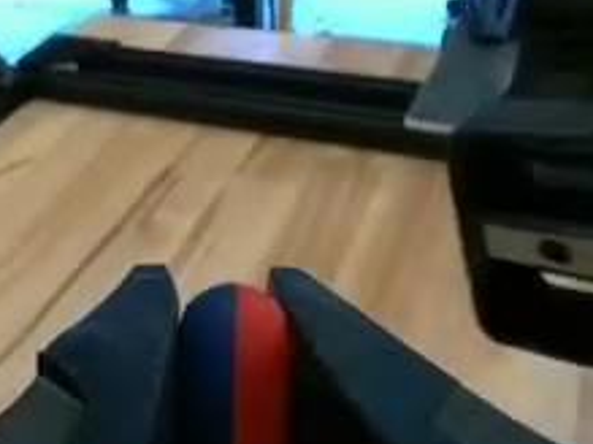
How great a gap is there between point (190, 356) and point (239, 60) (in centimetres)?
60.0

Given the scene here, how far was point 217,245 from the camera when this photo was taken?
0.494 m

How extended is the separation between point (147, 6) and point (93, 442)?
9.979 feet

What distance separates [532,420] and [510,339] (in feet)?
0.623

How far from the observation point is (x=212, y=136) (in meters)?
0.602

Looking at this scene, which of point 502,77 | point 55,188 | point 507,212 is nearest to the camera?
point 507,212

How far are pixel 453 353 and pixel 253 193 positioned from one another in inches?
6.54

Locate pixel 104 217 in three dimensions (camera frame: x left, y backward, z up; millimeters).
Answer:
(114, -511, 2)

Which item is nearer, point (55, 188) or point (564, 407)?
point (564, 407)

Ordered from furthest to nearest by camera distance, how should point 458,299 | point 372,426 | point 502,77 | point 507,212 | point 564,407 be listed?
1. point 502,77
2. point 458,299
3. point 564,407
4. point 507,212
5. point 372,426

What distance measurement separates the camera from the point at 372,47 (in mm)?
721

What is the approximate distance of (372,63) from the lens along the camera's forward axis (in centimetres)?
68.7

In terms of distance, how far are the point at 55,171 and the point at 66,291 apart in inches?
5.14

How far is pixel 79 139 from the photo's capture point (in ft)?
1.948

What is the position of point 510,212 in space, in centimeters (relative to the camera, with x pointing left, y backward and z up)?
(-4.3, -19.6, 0.2)

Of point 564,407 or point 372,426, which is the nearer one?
point 372,426

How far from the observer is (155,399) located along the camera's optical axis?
72 millimetres

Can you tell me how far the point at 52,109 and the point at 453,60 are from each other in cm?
29.0

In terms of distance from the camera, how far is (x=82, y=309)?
43.9cm

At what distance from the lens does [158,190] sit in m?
0.540

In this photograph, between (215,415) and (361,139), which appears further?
(361,139)

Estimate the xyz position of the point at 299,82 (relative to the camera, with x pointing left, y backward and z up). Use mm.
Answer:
(0, -639, 100)

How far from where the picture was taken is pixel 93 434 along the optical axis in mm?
64
